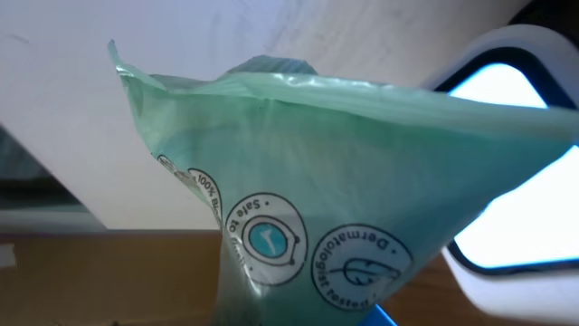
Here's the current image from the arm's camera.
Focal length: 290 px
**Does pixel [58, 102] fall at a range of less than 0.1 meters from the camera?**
no

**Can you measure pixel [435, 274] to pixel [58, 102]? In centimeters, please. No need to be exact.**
33 centimeters

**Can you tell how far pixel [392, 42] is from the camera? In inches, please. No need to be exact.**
7 inches

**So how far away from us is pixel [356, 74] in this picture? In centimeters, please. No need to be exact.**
22 centimeters

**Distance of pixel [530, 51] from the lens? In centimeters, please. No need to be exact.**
10 centimeters

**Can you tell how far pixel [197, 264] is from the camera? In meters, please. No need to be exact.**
0.84 meters

